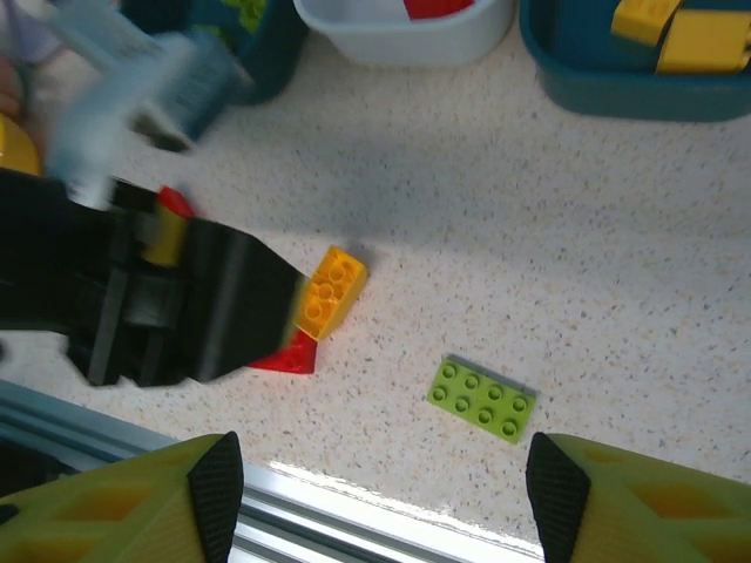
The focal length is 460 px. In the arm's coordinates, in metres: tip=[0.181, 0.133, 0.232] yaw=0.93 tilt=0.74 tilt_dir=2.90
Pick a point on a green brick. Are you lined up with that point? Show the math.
Green brick: pixel (496, 407)
Spot straight below the gripper: (495, 407)
Error right in the picture ≈ 0.001 m
Error up in the picture ≈ 0.000 m
Picture right, in the arm's axes = (cos(yaw), sin(yaw)) = (cos(0.93), sin(0.93)) = (0.598, 0.802)
Picture up, in the arm's axes = (-sin(yaw), cos(yaw)) = (-0.802, 0.598)
Move = error right × picture right + error up × picture up = 0.001 × (0.598, 0.802) + 0.000 × (-0.802, 0.598) = (0.001, 0.001) m
Goal = tip + move = (0.181, 0.133) + (0.001, 0.001) = (0.182, 0.134) m
Length of the move = √(0.001² + 0.001²) = 0.001 m
Lined up (within 0.02 m)? 0.001 < 0.02, so yes
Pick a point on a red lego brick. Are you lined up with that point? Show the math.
Red lego brick: pixel (296, 358)
Spot straight below the gripper: (495, 407)
Error right in the picture ≈ -0.138 m
Error up in the picture ≈ 0.033 m
Picture right, in the arm's axes = (cos(yaw), sin(yaw)) = (cos(0.93), sin(0.93)) = (0.598, 0.802)
Picture up, in the arm's axes = (-sin(yaw), cos(yaw)) = (-0.802, 0.598)
Move = error right × picture right + error up × picture up = -0.138 × (0.598, 0.802) + 0.033 × (-0.802, 0.598) = (-0.109, -0.091) m
Goal = tip + move = (0.181, 0.133) + (-0.109, -0.091) = (0.072, 0.042) m
Length of the move = √((-0.109)² + (-0.091)²) = 0.142 m
Lined up (within 0.02 m)? 0.142 ≥ 0.02, so no
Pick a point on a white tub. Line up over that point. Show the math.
White tub: pixel (373, 32)
Spot straight below the gripper: (495, 407)
Error right in the picture ≈ -0.059 m
Error up in the picture ≈ 0.244 m
Picture right, in the arm's axes = (cos(yaw), sin(yaw)) = (cos(0.93), sin(0.93)) = (0.598, 0.802)
Picture up, in the arm's axes = (-sin(yaw), cos(yaw)) = (-0.802, 0.598)
Move = error right × picture right + error up × picture up = -0.059 × (0.598, 0.802) + 0.244 × (-0.802, 0.598) = (-0.231, 0.099) m
Goal = tip + move = (0.181, 0.133) + (-0.231, 0.099) = (-0.050, 0.232) m
Length of the move = √((-0.231)² + 0.099²) = 0.251 m
Lined up to begin with (within 0.02 m)? 0.251 ≥ 0.02, so no
